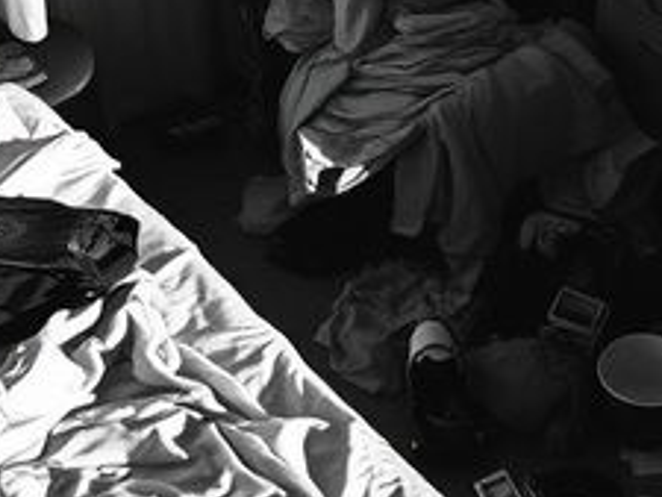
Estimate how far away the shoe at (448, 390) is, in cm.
326.0
